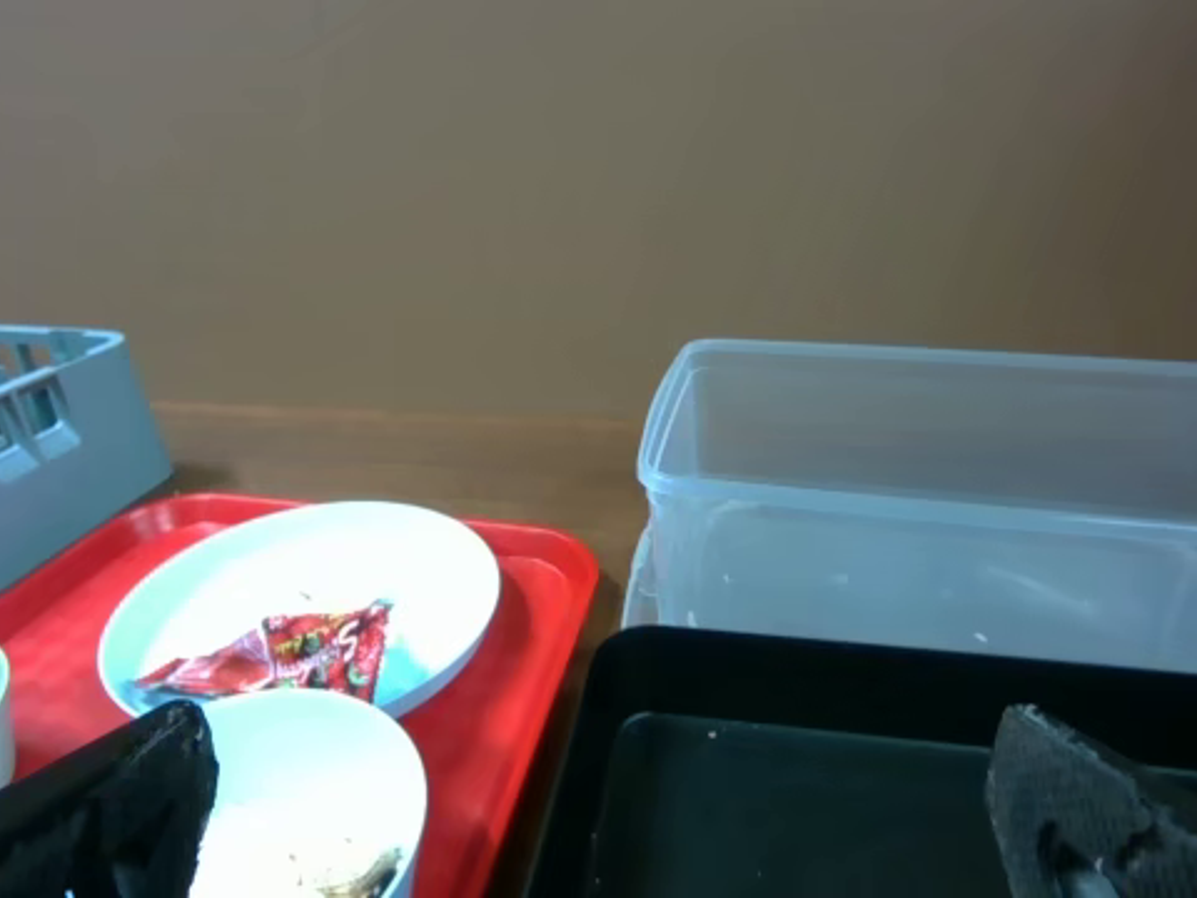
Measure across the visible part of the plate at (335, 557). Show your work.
True span ≈ 18.2 cm
Edges: (115, 608), (492, 608)
Apparent span = 492 - 115 = 377 px
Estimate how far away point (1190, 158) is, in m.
0.500
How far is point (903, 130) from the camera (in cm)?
52.0
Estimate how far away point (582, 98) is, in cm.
54.3
